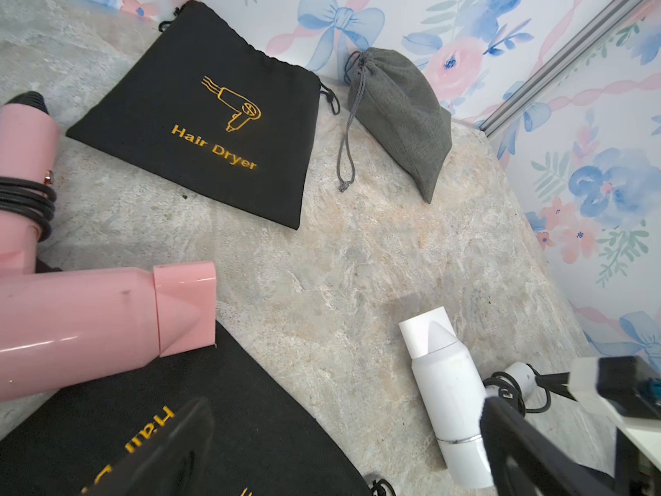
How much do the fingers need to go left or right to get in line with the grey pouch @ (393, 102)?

right by 66 millimeters

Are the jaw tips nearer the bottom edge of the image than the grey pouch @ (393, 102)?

yes

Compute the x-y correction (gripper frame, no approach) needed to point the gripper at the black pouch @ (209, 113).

left by 160 millimeters, then up by 73 millimeters

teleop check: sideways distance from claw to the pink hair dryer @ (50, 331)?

left by 160 millimeters

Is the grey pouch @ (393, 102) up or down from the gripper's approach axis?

up

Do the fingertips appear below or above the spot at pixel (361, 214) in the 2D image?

below

